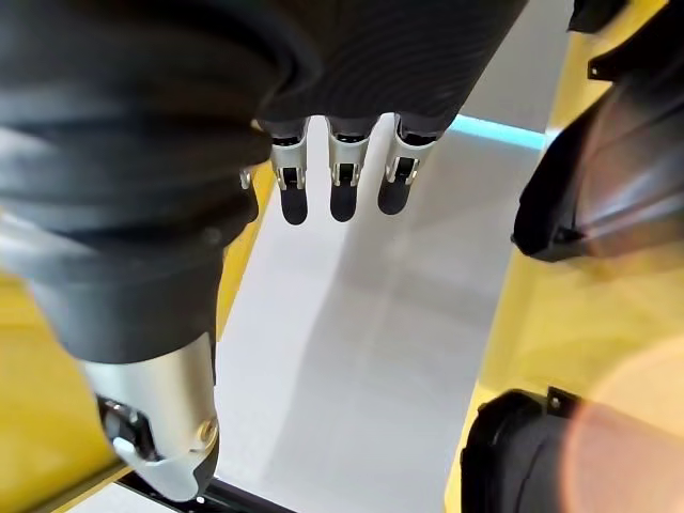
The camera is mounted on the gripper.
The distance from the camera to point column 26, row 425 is 20.8 centimeters.
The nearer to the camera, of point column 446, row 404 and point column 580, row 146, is point column 580, row 146.
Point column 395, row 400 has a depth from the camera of 67.6 centimeters.
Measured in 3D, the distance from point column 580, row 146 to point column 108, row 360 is 34.2 centimeters.
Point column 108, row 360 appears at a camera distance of 6.2 centimeters.
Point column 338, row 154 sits 15.5 centimeters from the camera.
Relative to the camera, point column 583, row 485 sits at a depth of 21.3 centimeters.
